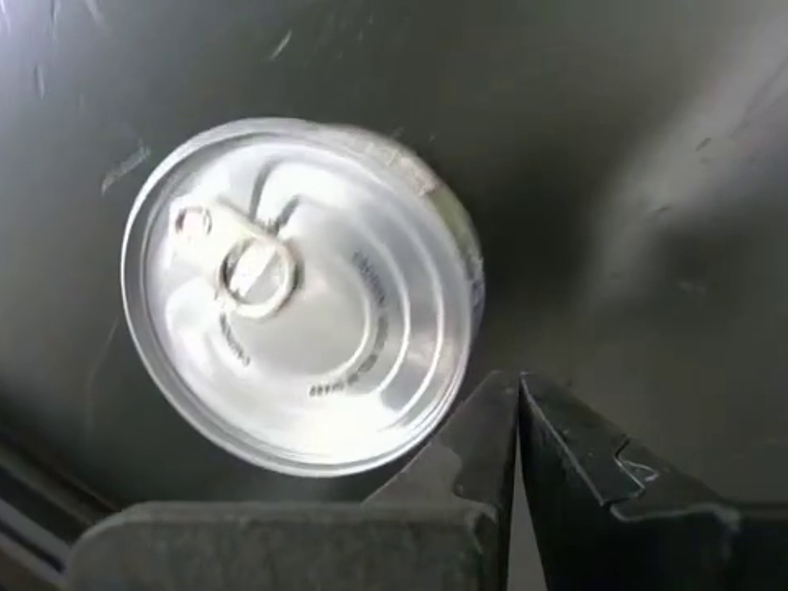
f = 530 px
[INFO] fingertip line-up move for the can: left: 4.8 cm; up: 1.8 cm
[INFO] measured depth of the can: 12.5 cm
